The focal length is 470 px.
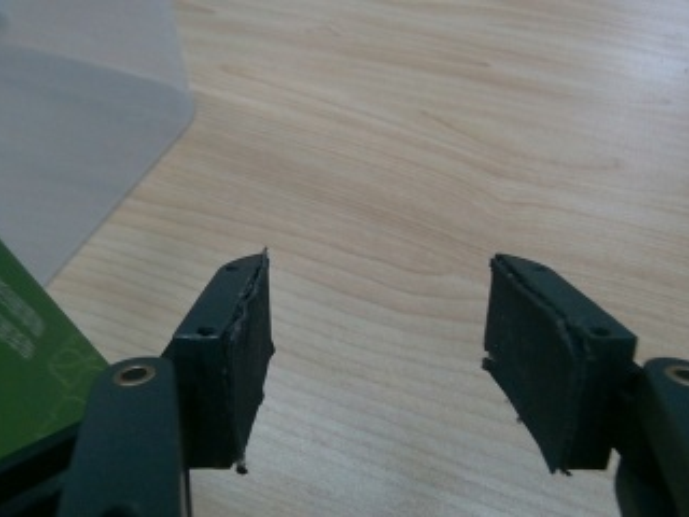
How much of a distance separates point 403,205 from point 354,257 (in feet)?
0.12

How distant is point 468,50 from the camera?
279mm

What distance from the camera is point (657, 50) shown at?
0.929 ft

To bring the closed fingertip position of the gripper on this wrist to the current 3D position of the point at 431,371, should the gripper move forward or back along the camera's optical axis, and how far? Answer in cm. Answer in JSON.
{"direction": "forward", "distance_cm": 4.7}

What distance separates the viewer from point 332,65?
266mm

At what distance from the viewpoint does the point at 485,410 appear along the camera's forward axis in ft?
0.50

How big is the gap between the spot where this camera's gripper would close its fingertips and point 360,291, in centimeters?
6.5

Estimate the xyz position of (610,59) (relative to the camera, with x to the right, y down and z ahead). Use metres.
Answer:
(0.157, -0.118, 0.277)

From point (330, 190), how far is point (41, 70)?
0.371 ft

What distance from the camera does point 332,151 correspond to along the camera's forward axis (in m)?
0.22

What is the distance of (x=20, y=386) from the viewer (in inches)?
3.70

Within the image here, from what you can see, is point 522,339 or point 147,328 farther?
point 147,328

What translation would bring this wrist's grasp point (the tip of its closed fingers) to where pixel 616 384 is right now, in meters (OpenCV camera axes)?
(0.033, 0.013, -0.042)

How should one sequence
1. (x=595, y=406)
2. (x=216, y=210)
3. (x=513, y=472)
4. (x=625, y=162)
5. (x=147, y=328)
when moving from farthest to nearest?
(x=625, y=162) → (x=216, y=210) → (x=147, y=328) → (x=513, y=472) → (x=595, y=406)

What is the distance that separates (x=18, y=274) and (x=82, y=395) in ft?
0.12

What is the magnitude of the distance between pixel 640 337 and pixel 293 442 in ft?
0.42

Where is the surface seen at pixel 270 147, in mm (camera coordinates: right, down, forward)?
(-36, -53, 224)

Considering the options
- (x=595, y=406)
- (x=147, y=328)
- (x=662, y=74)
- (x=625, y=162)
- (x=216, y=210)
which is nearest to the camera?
(x=595, y=406)

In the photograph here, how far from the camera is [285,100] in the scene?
246 millimetres

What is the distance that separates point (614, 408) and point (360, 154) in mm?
171

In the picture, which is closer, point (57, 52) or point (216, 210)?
point (57, 52)

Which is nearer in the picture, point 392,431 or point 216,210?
point 392,431

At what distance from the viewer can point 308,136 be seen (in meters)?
0.23

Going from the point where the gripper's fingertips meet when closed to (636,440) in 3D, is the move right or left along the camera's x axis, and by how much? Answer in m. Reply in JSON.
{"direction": "right", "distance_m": 0.034}

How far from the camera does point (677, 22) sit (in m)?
0.30

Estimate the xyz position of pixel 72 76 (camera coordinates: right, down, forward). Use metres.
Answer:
(-0.094, -0.063, 0.159)

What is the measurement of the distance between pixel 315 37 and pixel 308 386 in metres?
0.22
